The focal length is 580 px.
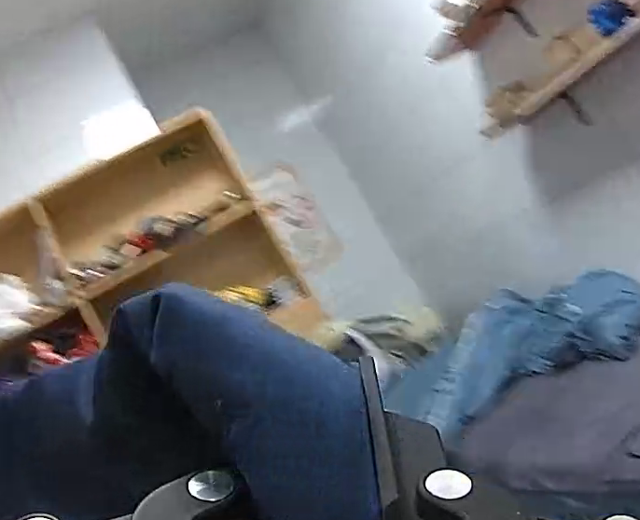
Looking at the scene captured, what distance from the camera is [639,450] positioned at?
0.992 meters

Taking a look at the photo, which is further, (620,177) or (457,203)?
(457,203)

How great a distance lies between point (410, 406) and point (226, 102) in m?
1.971

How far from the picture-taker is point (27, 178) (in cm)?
211.5

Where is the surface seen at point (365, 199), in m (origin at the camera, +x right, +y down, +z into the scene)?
(0.254, -0.337, 3.215)

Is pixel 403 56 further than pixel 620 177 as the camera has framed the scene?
Yes

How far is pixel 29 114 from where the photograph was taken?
216.6 centimetres

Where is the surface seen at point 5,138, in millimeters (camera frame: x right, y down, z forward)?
(-1333, -496, 2130)

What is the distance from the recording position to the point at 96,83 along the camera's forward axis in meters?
2.239

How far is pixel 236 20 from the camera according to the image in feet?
9.999

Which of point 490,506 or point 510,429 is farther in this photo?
point 510,429

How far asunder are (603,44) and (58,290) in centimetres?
183.4

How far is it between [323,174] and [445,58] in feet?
4.747

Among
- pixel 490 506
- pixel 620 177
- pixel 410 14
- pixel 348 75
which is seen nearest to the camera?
pixel 490 506

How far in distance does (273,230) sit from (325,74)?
1223 millimetres

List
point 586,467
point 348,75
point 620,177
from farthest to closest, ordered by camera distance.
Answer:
point 348,75 > point 620,177 > point 586,467

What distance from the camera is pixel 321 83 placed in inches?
116.55

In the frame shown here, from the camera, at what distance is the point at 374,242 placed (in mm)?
3178

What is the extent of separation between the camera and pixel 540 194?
1.949 m

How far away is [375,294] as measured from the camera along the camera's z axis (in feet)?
10.225

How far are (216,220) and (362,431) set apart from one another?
1.903 m

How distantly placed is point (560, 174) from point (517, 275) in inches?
24.13

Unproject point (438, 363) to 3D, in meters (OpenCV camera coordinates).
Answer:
(0.488, 0.432, 2.314)
